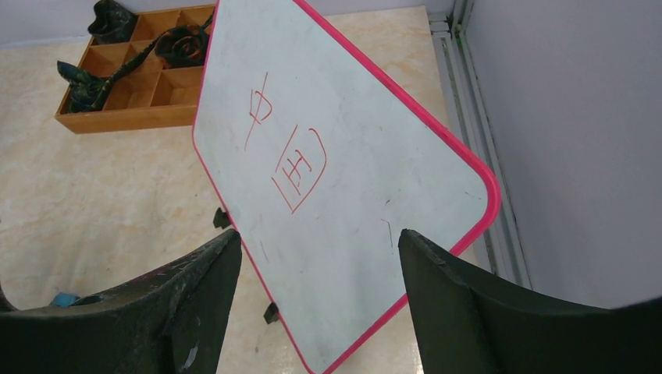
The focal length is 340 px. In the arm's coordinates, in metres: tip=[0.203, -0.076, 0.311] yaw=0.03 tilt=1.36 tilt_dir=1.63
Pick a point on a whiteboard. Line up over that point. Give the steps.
Whiteboard: at (339, 169)
Going straight down, the gripper lands at: (348, 302)
Offset right in the picture: about -0.002 m
Offset up in the picture: about 0.099 m
Picture right, in the arm's axes = (cos(yaw), sin(yaw)) = (cos(0.03), sin(0.03)) = (1.000, 0.030)
Picture up, in the arm's axes = (-sin(yaw), cos(yaw)) = (-0.030, 1.000)
Move = offset right * picture right + offset up * picture up = -0.002 * (1.000, 0.030) + 0.099 * (-0.030, 1.000) = (-0.005, 0.099) m
New position = tip + move = (0.203, -0.076) + (-0.005, 0.099) = (0.198, 0.023) m
Distance to move = sqrt((-0.005)^2 + 0.099^2) = 0.099 m
Lined up to begin with (within 0.02 m)? 0.099 >= 0.02, so no
